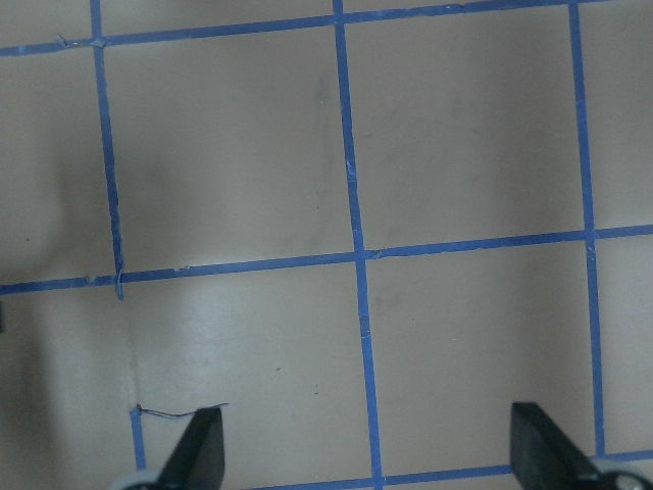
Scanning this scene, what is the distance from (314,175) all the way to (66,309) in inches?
11.48

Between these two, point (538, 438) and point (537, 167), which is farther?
point (537, 167)

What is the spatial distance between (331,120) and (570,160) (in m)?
0.248

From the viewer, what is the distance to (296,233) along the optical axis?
1.596 ft

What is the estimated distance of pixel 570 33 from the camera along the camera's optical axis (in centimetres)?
47.6

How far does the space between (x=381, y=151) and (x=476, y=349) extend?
22.8cm

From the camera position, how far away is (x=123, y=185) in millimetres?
483

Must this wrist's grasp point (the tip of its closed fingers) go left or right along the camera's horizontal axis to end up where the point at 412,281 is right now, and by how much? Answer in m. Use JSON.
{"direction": "right", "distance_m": 0.075}

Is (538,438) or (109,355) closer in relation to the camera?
(538,438)

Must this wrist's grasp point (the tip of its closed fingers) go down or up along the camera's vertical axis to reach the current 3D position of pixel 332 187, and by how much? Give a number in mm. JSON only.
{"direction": "up", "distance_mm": 117}

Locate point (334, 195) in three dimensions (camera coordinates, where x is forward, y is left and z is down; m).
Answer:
(0.484, -0.006, -0.051)

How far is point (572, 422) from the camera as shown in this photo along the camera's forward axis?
0.499 metres

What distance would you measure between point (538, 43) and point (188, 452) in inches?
19.83

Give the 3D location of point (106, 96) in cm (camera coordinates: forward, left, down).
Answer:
(47.7, 22.4, -15.0)

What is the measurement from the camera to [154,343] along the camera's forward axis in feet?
1.615

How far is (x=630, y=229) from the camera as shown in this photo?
19.21 inches

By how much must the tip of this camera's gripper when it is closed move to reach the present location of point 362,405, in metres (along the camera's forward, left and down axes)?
(0.337, -0.024, 0.111)

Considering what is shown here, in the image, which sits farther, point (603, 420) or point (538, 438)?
point (603, 420)

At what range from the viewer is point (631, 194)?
48.6 centimetres

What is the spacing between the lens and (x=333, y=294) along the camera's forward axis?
49.0 cm

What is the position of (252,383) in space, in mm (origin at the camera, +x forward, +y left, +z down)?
(495, 79, 144)

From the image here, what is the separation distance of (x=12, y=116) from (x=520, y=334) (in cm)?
56.6

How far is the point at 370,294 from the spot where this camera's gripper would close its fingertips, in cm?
33.2

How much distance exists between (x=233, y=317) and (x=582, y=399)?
1.233ft

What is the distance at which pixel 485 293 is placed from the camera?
49.1 cm
